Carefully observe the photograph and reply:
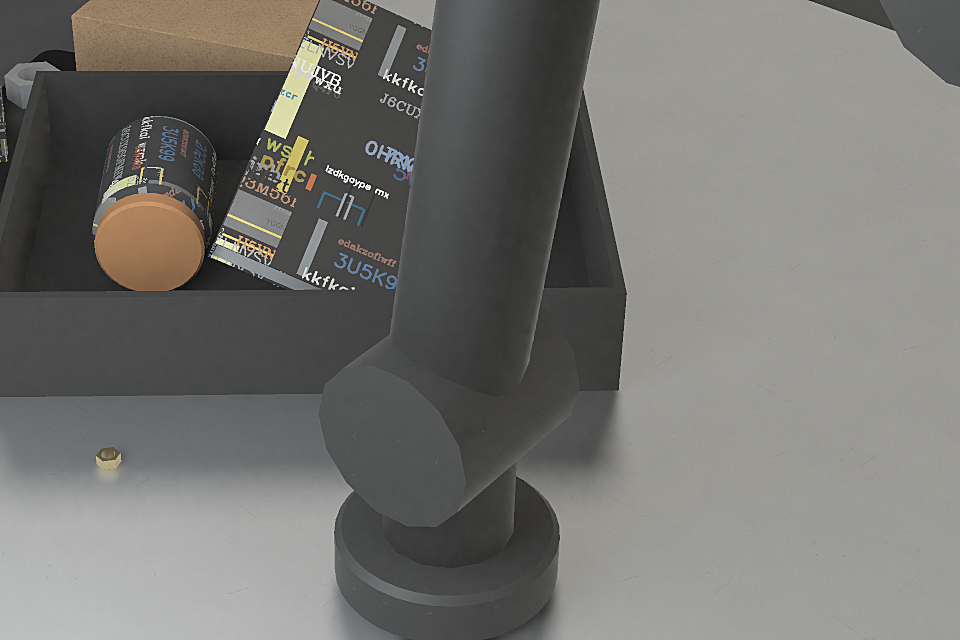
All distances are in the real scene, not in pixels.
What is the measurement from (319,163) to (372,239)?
62 mm

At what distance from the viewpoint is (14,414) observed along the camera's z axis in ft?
4.098

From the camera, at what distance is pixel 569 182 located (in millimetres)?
1499

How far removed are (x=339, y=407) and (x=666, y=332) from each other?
36.0cm

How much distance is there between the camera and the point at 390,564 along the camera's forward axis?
3.578 ft

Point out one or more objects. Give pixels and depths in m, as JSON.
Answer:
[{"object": "nut", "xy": [108, 458], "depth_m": 1.205}]

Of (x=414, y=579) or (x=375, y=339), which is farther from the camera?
(x=375, y=339)

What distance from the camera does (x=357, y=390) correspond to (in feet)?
3.383

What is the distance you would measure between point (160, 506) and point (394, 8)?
2.267ft

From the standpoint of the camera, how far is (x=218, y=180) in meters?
1.486

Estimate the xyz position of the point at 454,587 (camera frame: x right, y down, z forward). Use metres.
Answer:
(-0.014, 0.144, 1.077)

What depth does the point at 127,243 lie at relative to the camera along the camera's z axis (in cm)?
132.8

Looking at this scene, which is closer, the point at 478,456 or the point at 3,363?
the point at 478,456

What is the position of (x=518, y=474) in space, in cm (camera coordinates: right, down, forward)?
(2.3, 9.4, 121.4)

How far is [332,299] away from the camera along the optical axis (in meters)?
1.236

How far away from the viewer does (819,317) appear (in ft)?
4.478

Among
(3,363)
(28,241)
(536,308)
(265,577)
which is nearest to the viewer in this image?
(536,308)

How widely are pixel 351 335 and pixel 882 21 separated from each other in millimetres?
2116
